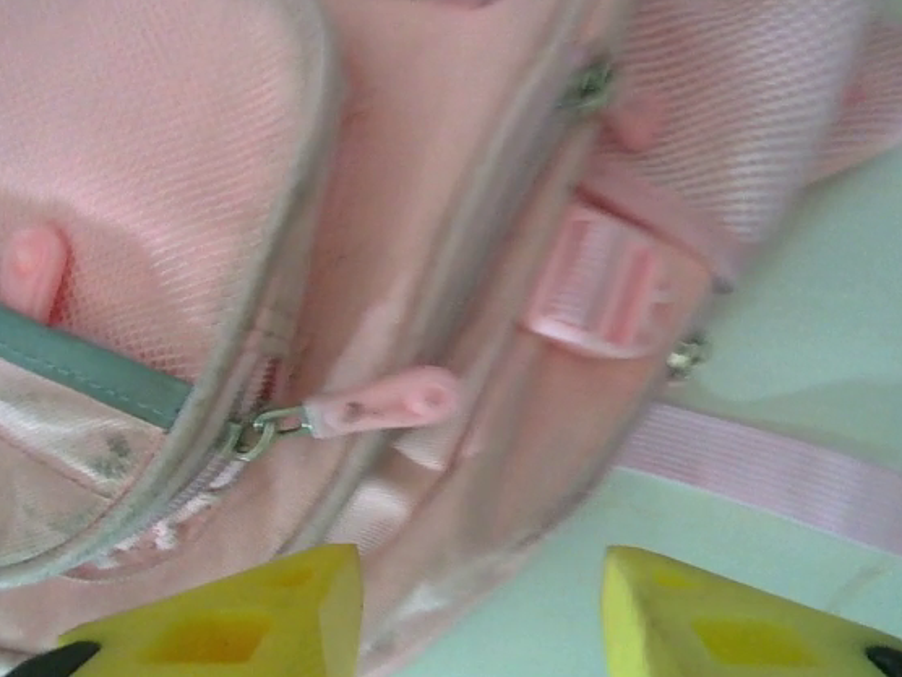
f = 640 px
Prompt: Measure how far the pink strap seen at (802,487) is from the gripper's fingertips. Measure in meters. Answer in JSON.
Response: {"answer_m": 0.156}

